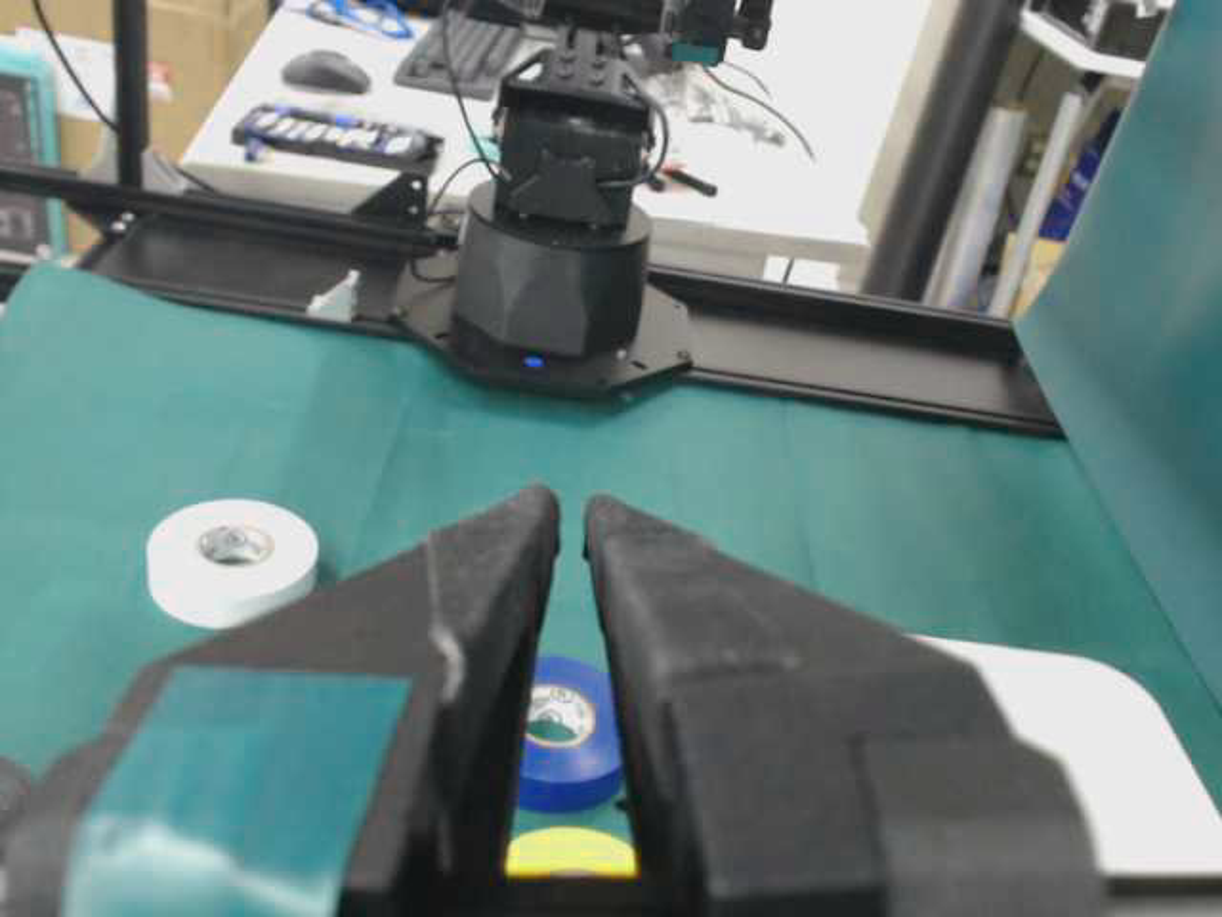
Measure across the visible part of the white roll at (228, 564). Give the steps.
Real size ~ 7.3 cm
Edges: (147, 564), (316, 564)
Apparent size = 316 - 147 = 169 px
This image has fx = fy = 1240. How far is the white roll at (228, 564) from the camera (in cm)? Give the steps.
Distance from the camera = focal length * real size / apparent size = 1240 * 7.3 / 169 = 53.6 cm
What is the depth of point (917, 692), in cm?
8.6
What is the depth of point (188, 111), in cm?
198.0
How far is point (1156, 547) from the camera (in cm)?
70.8
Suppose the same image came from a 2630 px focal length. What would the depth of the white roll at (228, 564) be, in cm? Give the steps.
Distance from the camera = focal length * real size / apparent size = 2630 * 7.3 / 169 = 113.6 cm
